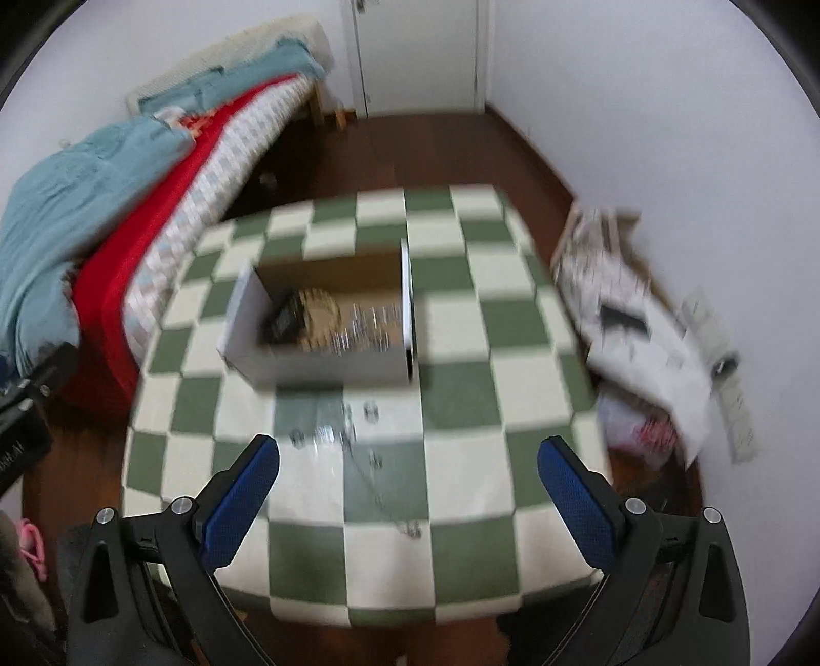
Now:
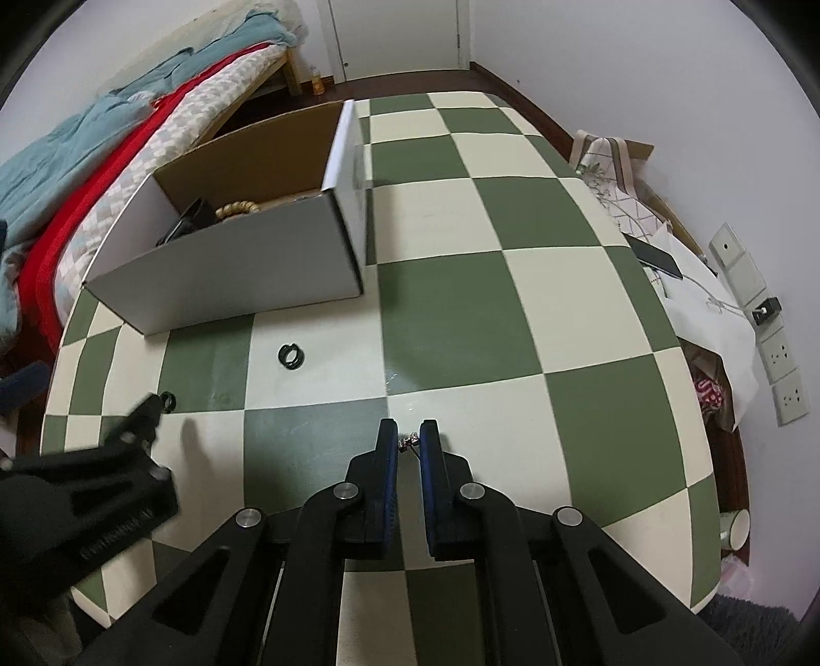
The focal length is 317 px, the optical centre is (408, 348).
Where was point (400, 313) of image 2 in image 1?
[431, 391]
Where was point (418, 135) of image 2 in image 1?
[443, 248]
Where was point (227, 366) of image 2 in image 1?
[328, 415]
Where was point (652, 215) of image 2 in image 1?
[633, 278]
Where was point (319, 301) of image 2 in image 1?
[385, 382]
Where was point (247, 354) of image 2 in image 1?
[342, 410]
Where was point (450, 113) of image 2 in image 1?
[468, 227]
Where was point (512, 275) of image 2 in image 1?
[493, 372]
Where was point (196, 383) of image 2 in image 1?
[305, 423]
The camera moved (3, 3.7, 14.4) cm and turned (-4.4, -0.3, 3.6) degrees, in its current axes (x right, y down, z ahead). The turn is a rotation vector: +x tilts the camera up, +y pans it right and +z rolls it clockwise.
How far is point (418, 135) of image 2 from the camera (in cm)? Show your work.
Match in image 1: (443, 248)
Lens distortion: too large to triangulate
Depth by eye ~ 25.4 cm
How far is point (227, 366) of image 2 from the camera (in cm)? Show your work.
Match in image 1: (328, 415)
Lens distortion: too large to triangulate
Depth by eye ~ 16.0 cm
